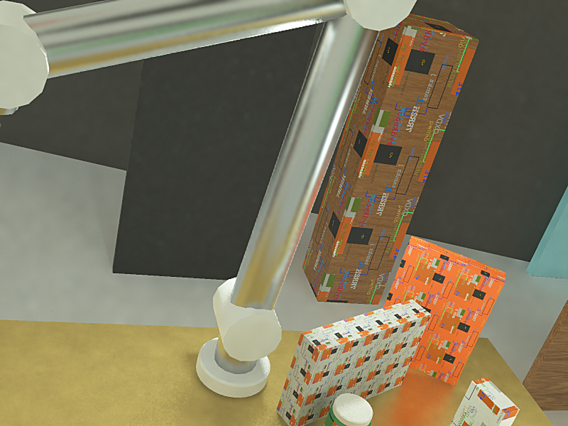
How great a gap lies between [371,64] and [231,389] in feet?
5.67

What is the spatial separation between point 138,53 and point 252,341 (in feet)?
1.85

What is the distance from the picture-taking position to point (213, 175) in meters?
2.60

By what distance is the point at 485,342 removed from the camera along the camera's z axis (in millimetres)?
1606

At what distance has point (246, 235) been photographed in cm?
278.3

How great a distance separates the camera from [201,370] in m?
1.24

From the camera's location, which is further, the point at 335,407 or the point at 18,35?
the point at 335,407

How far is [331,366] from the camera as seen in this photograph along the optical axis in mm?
1160

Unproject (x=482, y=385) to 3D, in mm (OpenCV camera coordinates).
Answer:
(360, 313, 1177)

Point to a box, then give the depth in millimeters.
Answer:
(351, 360), 1193 millimeters

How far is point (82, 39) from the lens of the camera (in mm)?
839

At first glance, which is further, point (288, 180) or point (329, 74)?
point (288, 180)

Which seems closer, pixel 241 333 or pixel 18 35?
pixel 18 35

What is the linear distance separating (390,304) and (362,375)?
21.0 cm

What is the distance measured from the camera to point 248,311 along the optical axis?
116.3cm

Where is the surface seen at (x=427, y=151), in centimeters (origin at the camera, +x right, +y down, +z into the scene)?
(58.2, -25.0, 263.9)

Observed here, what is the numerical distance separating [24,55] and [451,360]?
1.04 metres

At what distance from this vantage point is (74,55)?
84.6 centimetres
